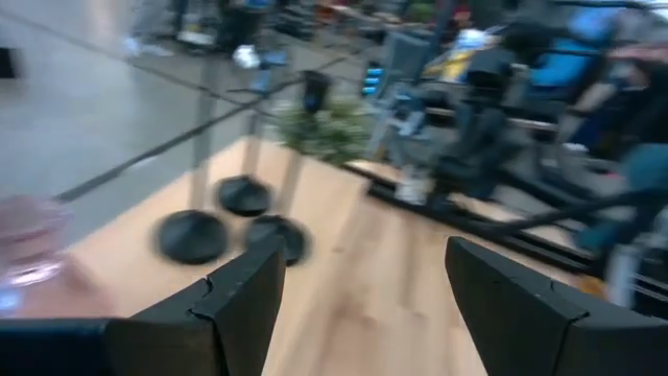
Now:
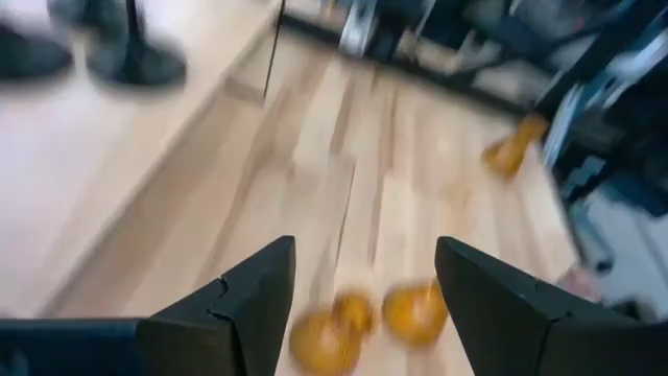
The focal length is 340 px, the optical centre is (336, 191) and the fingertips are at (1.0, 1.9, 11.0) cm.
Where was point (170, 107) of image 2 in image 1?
[299, 278]
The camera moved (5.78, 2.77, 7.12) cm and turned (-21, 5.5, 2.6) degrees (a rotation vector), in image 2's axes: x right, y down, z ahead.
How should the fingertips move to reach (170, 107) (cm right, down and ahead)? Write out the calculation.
In image 1: (299, 278)
Lens distortion: small
With the camera's turn undone = (299, 278) rotated by (21, -5.5, -2.6) degrees = (268, 154)
Parallax in x = 268 - 170 = 98 px
Pixels from centre = 268 - 336 = -68 px
Depth = (focal length * move right - pixels from centre * move ahead) / parallax = (340 * 5.78 - (-68) * 7.12) / 98 = (1965.2 - (-484.16)) / 98 = 2449.36 / 98 = 25.0 cm
Right of the camera ~ -12.4 cm
Down from the camera ~ -6.3 cm
From the fingertips = (right, down, depth) - fingertips = (-12.4, -6.3, 25.0) - (1.0, 1.9, 11.0) = (-13.4, -8.2, 14.0) cm
Between the fingers? no
